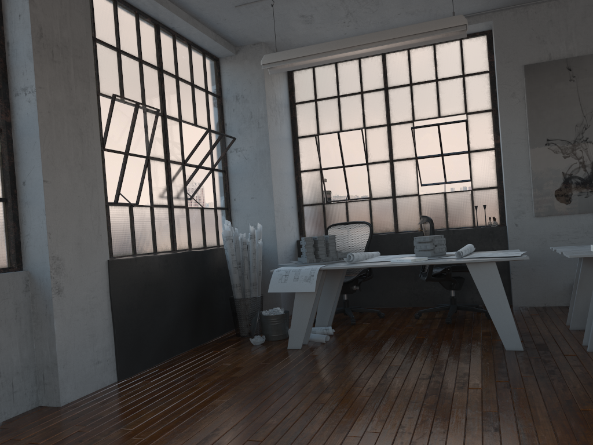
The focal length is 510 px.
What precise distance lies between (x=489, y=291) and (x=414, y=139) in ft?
8.88

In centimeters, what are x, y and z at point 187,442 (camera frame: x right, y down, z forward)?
(-54, 103, 256)

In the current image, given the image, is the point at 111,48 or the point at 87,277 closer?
the point at 87,277

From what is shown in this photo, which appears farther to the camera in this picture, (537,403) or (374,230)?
(374,230)

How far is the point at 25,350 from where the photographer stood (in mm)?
3281

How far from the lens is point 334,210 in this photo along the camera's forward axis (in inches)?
263

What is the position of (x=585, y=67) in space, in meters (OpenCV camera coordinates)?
(3.01, -1.76, 5.35)

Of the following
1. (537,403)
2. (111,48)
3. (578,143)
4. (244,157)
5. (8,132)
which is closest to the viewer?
(537,403)

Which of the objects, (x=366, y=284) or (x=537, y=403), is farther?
(x=366, y=284)

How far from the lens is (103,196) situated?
380cm

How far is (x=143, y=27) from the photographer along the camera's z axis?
15.9 feet

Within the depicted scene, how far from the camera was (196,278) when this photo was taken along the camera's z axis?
16.1ft

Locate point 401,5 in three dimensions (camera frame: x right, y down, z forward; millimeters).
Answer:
(1081, -2391, 5309)

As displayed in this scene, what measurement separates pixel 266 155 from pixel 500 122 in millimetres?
2655

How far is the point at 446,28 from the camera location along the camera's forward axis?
4314 millimetres

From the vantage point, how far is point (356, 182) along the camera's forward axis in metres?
6.64

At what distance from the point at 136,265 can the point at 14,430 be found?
1494 mm

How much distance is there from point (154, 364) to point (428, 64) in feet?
15.2

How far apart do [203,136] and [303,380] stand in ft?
9.42

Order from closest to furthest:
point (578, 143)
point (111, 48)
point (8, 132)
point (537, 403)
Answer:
point (537, 403) → point (8, 132) → point (111, 48) → point (578, 143)

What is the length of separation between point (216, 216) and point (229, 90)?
5.08 feet

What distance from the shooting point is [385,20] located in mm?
5667

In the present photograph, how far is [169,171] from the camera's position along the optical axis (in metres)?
5.05
